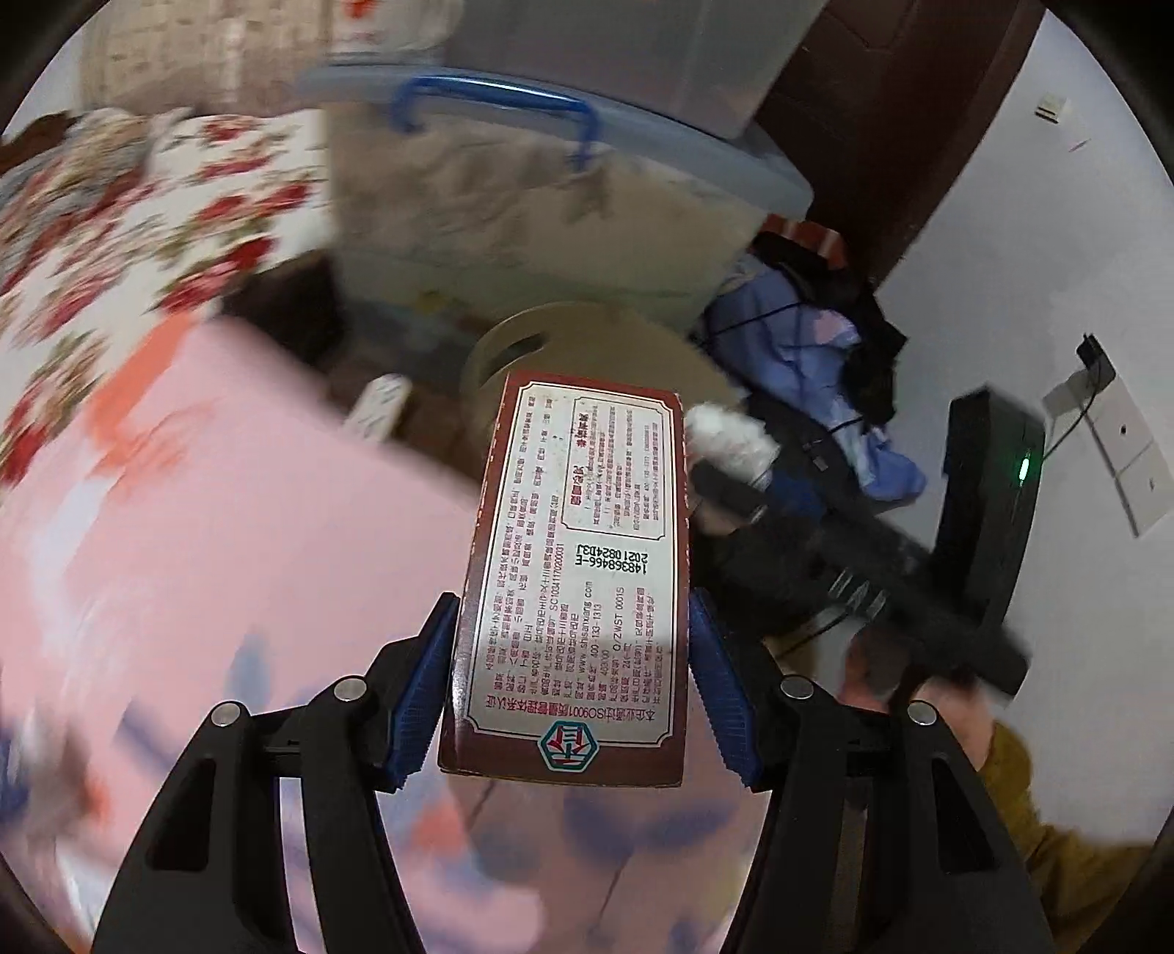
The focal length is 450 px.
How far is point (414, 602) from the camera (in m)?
0.194
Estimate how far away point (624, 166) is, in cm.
25.7
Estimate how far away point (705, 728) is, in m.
0.195
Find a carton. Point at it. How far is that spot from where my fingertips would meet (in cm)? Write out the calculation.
Where the fingertips would meet: at (574, 610), depth ≈ 13.1 cm
Carton: at (579, 579), depth ≈ 11.2 cm
Forward = object depth − fingertip depth = 11.2 − 13.1 = -1.9 cm
Right of the fingertips ≈ 0.1 cm
Down from the fingertips ≈ -1.3 cm
Straight-line distance = √(forward² + right² + down²) = √((-1.9)² + 0.1² + (-1.3)²) = 2.3 cm
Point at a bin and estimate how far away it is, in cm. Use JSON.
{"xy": [513, 344], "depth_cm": 35.9}
